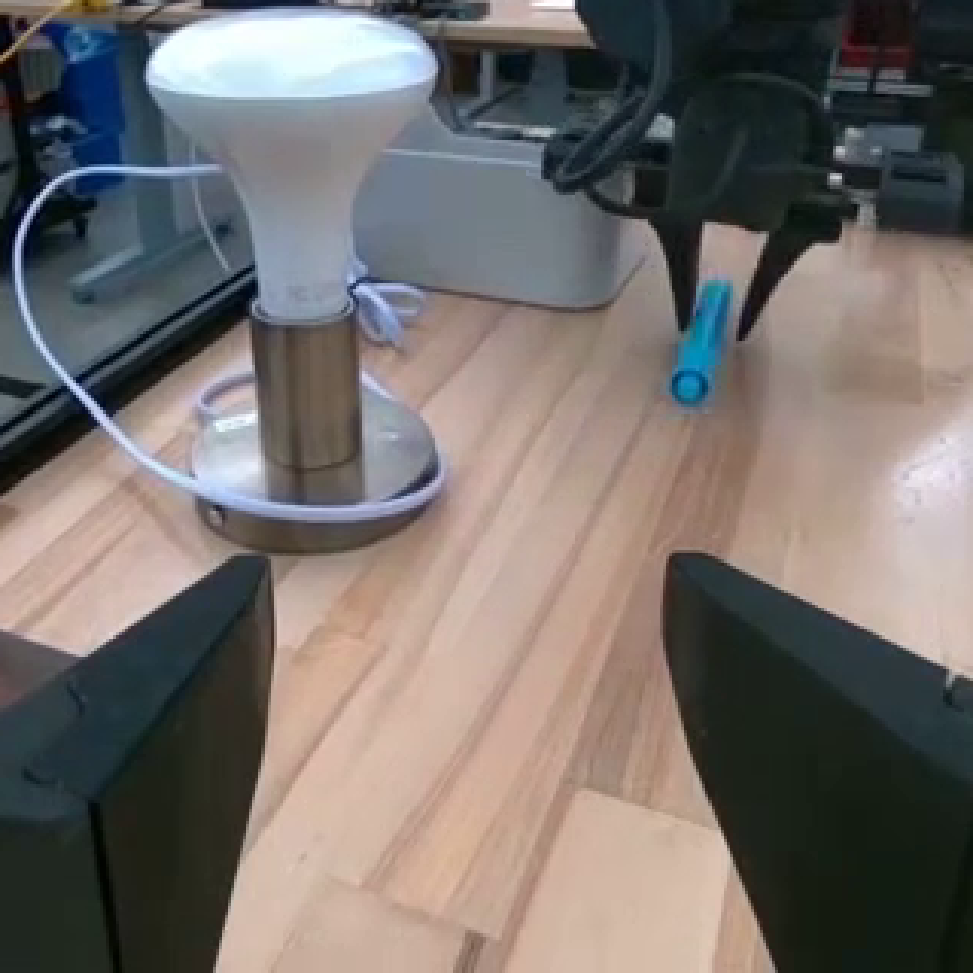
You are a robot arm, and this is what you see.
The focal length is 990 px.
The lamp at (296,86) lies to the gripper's left.
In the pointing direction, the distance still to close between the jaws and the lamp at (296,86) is 213 mm.
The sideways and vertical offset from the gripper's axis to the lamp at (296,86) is 38 mm to the left and 53 mm up.
